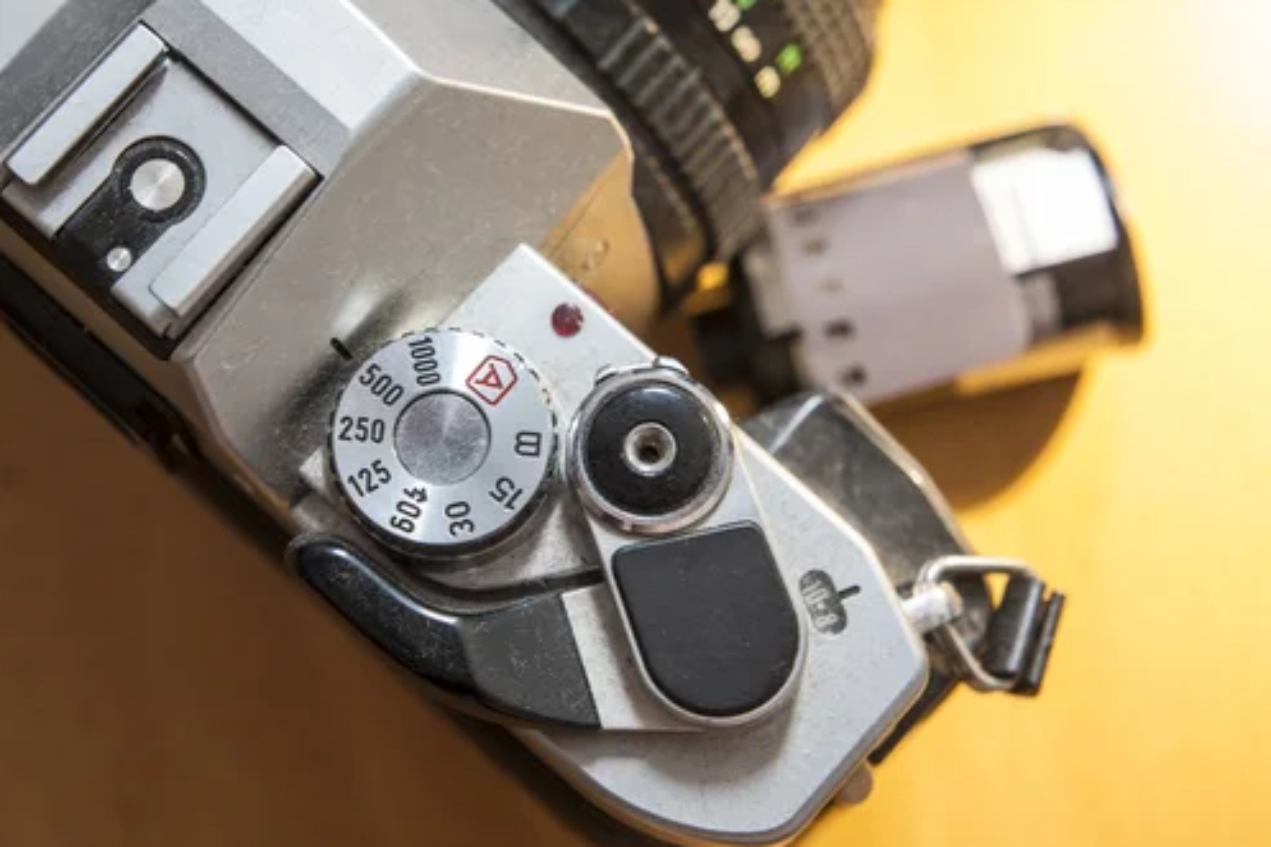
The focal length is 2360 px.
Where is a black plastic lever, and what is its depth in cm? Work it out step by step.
Location: (459, 643)
Endpoints: (287, 559), (594, 704)
Size in pixels = sqrt((594 - 287)^2 + (704 - 559)^2) = 340 px
Physical size: about 3.2 cm
Distance = focal length * physical size / size in pixels = 2360 * 3.2 / 340 = 22.2 cm
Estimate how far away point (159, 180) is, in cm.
22.5
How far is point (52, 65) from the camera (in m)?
0.23
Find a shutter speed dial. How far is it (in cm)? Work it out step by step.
Location: (443, 443)
Endpoints: (364, 523), (525, 364)
Size in pixels = sqrt((525 - 364)^2 + (523 - 364)^2) = 226 px
Physical size: about 2.2 cm
Distance = focal length * physical size / size in pixels = 2360 * 2.2 / 226 = 23.0 cm
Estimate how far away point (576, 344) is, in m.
0.23
